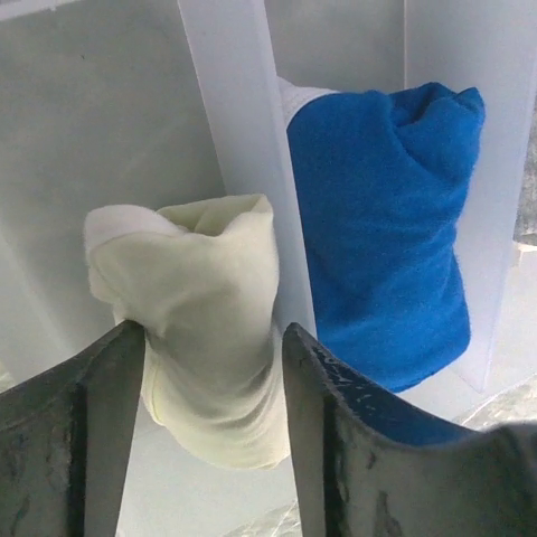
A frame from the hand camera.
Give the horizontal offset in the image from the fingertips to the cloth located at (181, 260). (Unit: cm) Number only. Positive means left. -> 0.6
